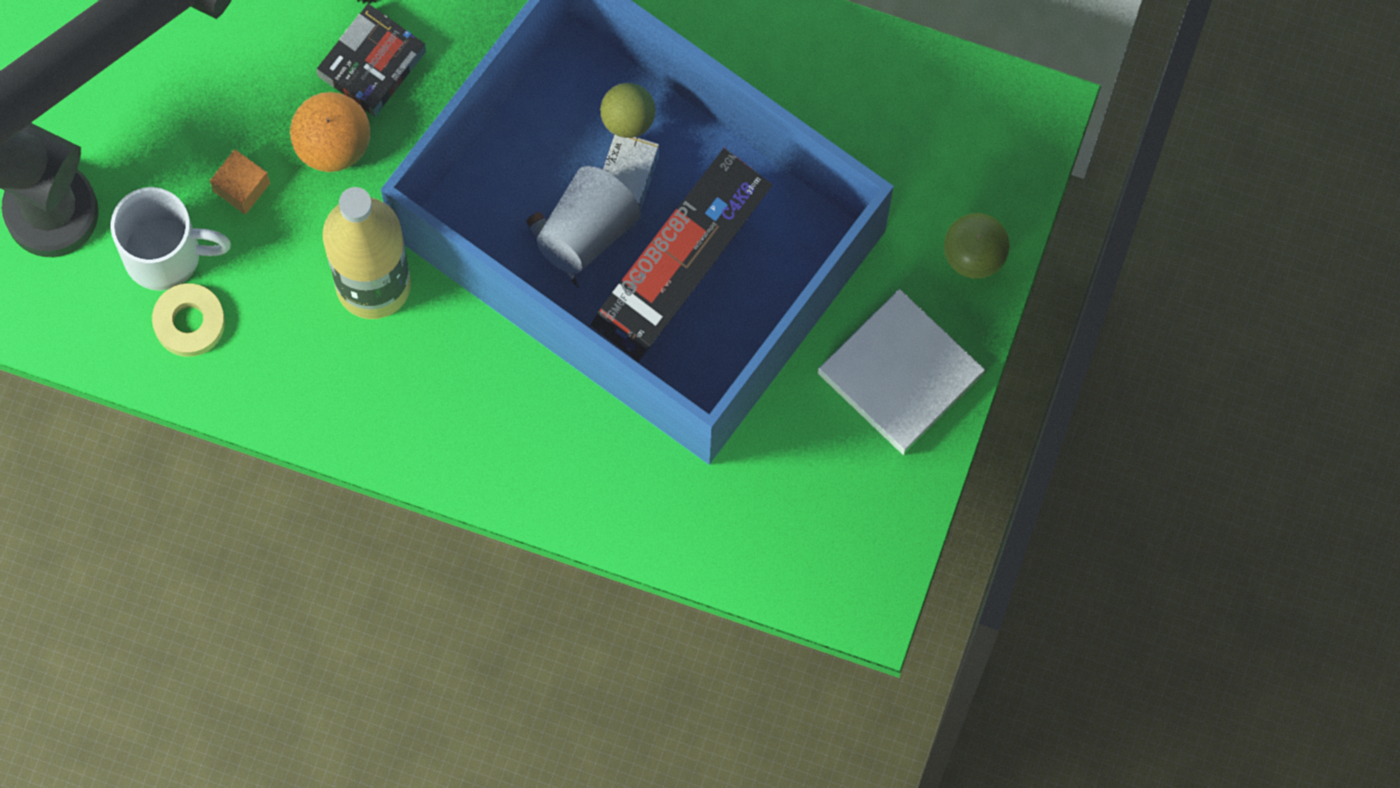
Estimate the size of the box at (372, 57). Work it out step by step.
Actual span: about 8.9 cm
Endpoints: (344, 94), (398, 25)
Span in the image = sqrt((398 - 344)^2 + (94 - 25)^2) = 88 px
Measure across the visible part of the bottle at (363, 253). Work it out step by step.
Actual span: about 7.3 cm
Endpoints: (329, 262), (403, 243)
Span in the image = sqrt((403 - 329)^2 + (262 - 243)^2) = 76 px
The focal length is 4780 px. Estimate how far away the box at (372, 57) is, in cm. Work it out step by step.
Depth = focal length * actual span / span in the image = 4780 * 8.9 / 88 = 483.4 cm
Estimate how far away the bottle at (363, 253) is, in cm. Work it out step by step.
Depth = focal length * actual span / span in the image = 4780 * 7.3 / 76 = 459.1 cm
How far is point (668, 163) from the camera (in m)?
4.844
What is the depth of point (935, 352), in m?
4.782
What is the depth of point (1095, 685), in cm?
548.7
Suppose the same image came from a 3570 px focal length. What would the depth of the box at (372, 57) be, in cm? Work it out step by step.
Depth = focal length * actual span / span in the image = 3570 * 8.9 / 88 = 361.1 cm
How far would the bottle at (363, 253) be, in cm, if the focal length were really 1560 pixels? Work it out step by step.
Depth = focal length * actual span / span in the image = 1560 * 7.3 / 76 = 149.8 cm
